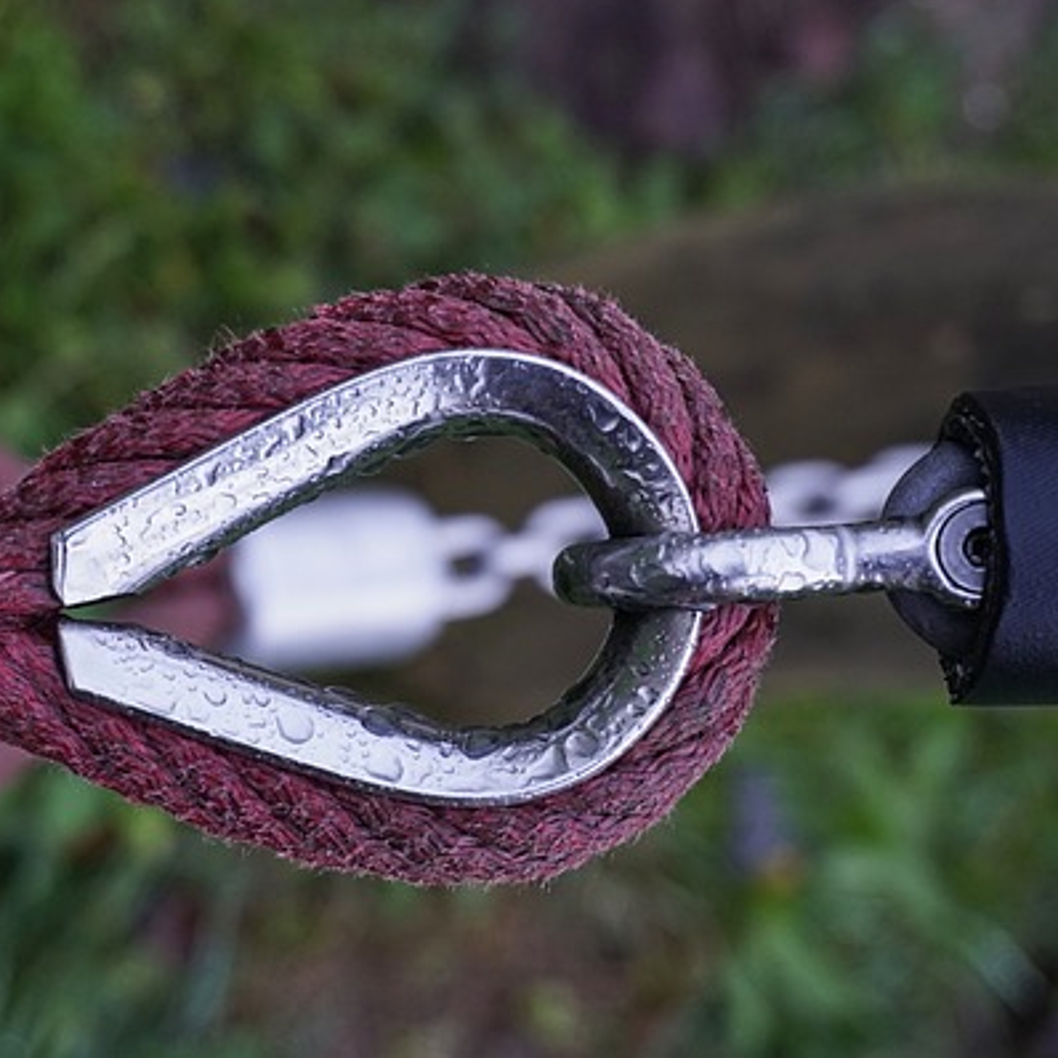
Wider than 15 centimetres? I mean the shiny metal hardware at (328, 463). True or false?
Answer: false
How far is the shiny metal hardware at (328, 463) from me, looking through this camera? Roughly is fine. Don't use digits.
Answer: forty-two centimetres
Estimate the physical length of the shiny metal hardware at (328, 463) from the picture. Roughly is fine. Don't use digits.
Answer: ten centimetres
